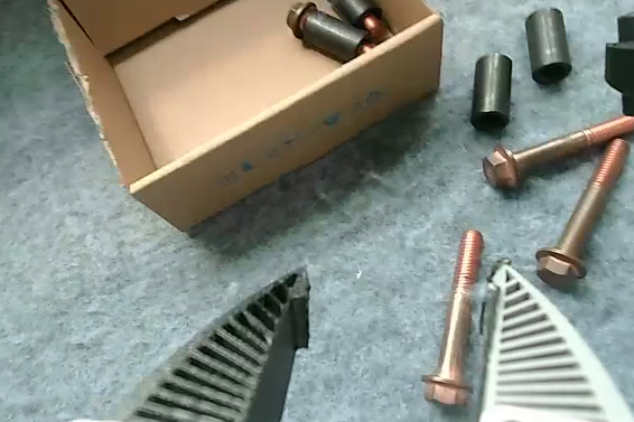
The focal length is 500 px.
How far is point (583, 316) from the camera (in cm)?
21.0
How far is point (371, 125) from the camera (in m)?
0.262
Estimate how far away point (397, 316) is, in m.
0.223
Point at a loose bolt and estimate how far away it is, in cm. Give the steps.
Position in the image: (457, 315)
Edge pixels: (444, 404), (461, 239)
Size in the image = √((461 − 444)² + (404 − 239)²) = 166 px
Real size ≈ 7.0 cm
Distance from the camera = focal length × real size / size in the image = 500 × 7.0 / 166 = 21.1 cm
